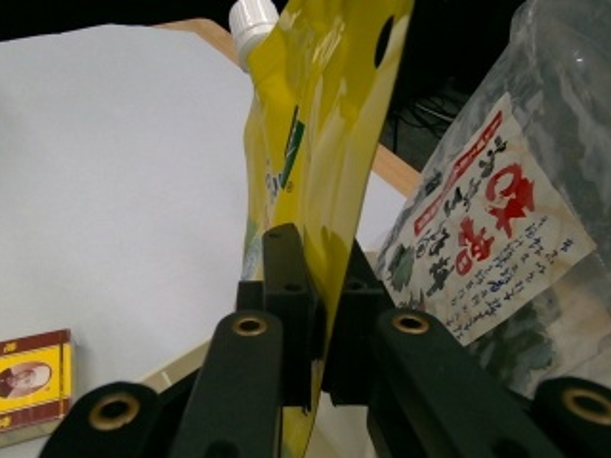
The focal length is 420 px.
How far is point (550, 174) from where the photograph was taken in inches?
6.03

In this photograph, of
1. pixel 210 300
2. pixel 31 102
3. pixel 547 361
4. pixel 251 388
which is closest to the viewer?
pixel 251 388

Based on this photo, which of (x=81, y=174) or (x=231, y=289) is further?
(x=81, y=174)

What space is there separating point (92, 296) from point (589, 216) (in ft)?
1.02

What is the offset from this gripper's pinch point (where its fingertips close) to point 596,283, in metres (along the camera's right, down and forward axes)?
(0.088, 0.010, 0.019)

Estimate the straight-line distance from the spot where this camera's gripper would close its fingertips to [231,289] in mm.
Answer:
238

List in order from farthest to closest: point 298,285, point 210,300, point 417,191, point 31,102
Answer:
point 31,102, point 210,300, point 417,191, point 298,285

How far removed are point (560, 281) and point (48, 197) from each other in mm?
392

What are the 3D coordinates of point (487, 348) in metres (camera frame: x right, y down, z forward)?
(0.069, 0.046, 0.164)

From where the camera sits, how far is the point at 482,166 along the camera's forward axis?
0.20 m

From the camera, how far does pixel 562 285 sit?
0.14 meters

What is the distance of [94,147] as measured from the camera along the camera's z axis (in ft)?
1.38

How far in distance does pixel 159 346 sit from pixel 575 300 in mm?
256

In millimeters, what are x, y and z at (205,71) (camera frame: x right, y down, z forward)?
(-140, -219, 566)

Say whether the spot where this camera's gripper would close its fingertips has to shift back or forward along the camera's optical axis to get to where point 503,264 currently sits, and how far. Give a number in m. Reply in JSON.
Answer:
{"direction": "forward", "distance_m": 0.055}

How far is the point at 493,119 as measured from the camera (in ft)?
0.66

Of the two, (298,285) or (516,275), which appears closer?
(298,285)

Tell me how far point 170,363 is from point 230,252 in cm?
14.3

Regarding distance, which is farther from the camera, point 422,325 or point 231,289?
point 231,289

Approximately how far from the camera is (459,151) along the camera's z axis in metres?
0.23

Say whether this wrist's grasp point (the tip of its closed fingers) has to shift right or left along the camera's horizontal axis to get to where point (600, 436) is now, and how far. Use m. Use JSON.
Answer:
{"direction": "right", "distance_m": 0.036}

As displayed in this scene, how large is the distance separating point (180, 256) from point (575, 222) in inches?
11.35

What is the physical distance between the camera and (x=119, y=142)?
43.3 cm

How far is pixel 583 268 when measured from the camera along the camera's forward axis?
0.14 metres

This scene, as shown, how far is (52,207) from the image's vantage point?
0.36 m

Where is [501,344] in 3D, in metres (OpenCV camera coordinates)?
(0.072, 0.043, 0.159)
